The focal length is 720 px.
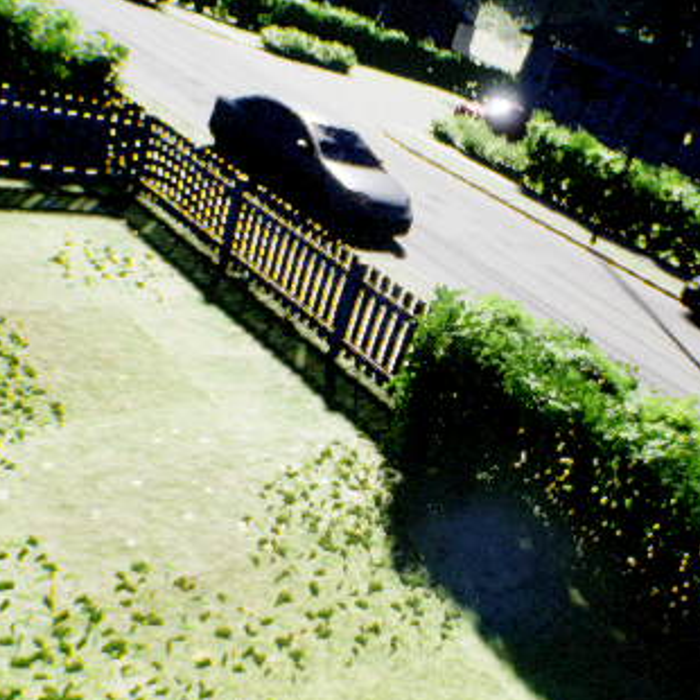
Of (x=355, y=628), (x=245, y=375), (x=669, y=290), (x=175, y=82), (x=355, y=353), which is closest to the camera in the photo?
(x=355, y=628)

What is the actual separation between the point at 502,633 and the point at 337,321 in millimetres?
4454

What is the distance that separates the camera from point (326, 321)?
30.3 ft

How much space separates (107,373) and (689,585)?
5.62 m

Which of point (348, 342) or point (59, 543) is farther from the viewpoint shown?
point (348, 342)

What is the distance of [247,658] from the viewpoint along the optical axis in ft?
15.8

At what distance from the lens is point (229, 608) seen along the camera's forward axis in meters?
5.17

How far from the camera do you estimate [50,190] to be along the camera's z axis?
11272 millimetres

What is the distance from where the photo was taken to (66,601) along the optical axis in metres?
4.91

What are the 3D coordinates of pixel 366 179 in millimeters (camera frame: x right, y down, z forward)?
(394, -3123, 13673)

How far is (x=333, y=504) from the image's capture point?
651 centimetres

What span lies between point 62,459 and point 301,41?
3293cm

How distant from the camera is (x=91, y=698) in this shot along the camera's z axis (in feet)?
14.2

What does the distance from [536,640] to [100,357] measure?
4.97 m

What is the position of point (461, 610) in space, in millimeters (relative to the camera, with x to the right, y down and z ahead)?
(921, 2131, 5708)

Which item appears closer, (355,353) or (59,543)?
(59,543)

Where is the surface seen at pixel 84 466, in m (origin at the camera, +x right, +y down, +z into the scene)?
(-2.07, 0.95, 6.13)

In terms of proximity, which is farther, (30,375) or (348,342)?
(348,342)

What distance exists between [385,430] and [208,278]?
368cm

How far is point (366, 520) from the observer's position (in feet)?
20.8

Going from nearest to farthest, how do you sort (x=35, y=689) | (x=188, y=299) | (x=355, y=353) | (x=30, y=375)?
1. (x=35, y=689)
2. (x=30, y=375)
3. (x=355, y=353)
4. (x=188, y=299)

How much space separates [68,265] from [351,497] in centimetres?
475

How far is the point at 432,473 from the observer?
24.3 ft
